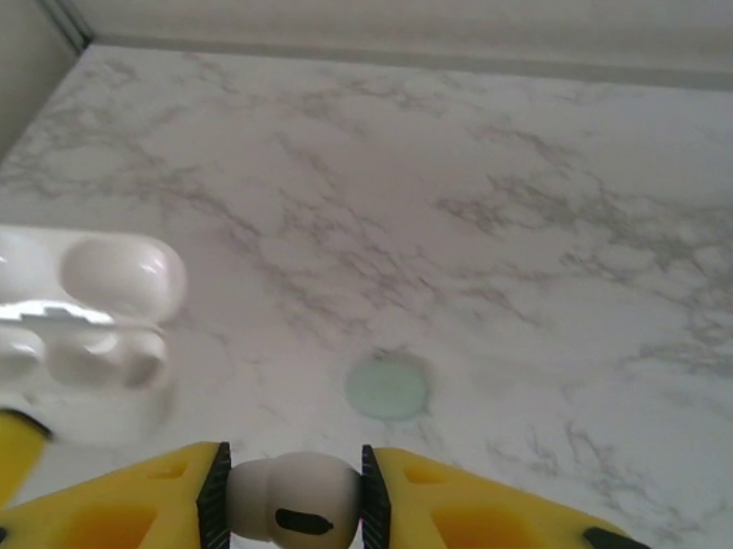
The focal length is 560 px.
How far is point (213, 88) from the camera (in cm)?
67.5
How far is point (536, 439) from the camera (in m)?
0.389
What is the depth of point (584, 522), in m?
0.065
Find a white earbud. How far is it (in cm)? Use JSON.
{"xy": [292, 508], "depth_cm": 8.3}
